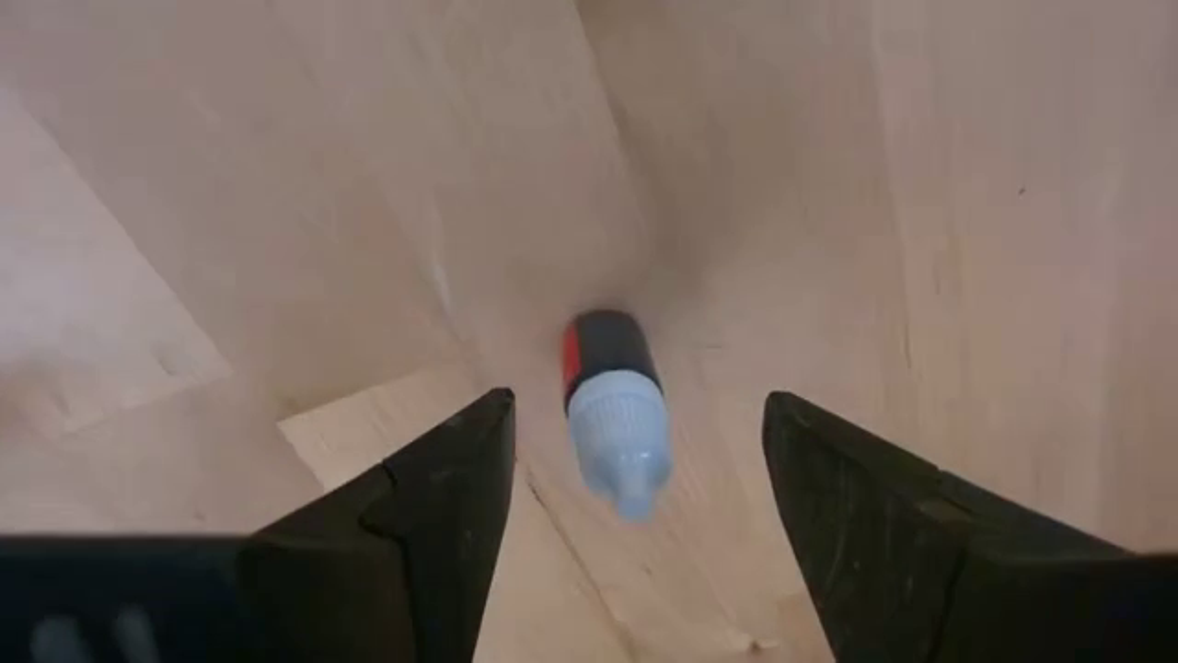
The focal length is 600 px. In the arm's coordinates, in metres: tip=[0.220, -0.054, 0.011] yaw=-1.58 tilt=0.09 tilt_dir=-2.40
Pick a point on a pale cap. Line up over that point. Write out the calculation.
Pale cap: at (612, 409)
Going straight down, the gripper lands at: (646, 433)
Gap right in the picture ≈ -0.007 m
Gap up in the picture ≈ 0.009 m
Picture right, in the arm's axes = (cos(yaw), sin(yaw)) = (cos(-1.58), sin(-1.58)) = (-0.009, -1.000)
Picture up, in the arm's axes = (-sin(yaw), cos(yaw)) = (1.000, -0.009)
Move = gap right × picture right + gap up × picture up = -0.007 × (-0.009, -1.000) + 0.009 × (1.000, -0.009) = (0.009, 0.007) m
New position = tip + move = (0.220, -0.054) + (0.009, 0.007) = (0.229, -0.047) m
Distance to move = √(0.009² + 0.007²) = 0.011 m
Lined up before the move (within 0.02 m)? 0.011 < 0.02, so yes
